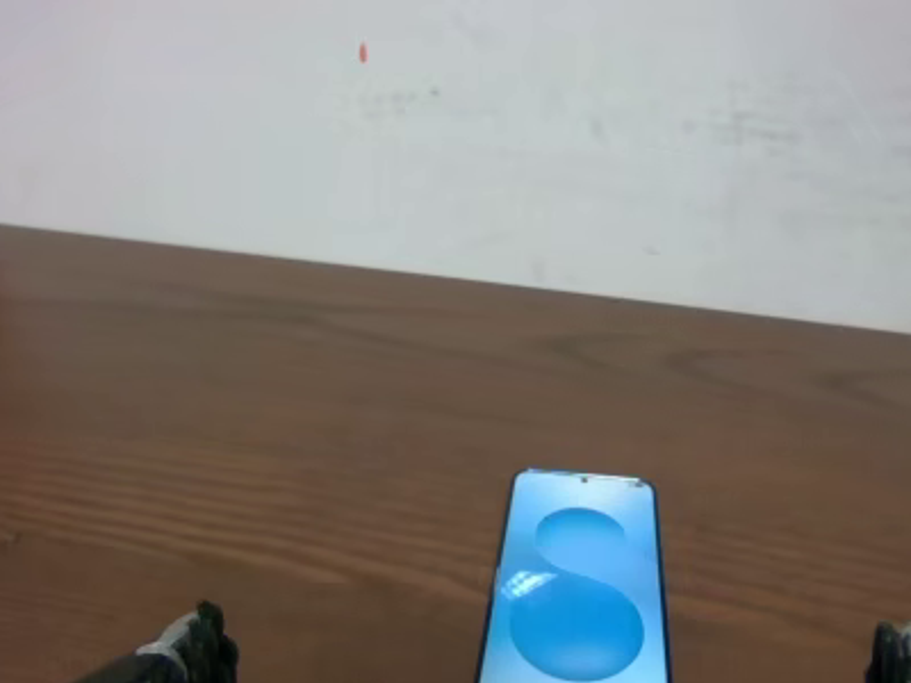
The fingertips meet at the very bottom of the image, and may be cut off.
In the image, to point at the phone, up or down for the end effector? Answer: Down
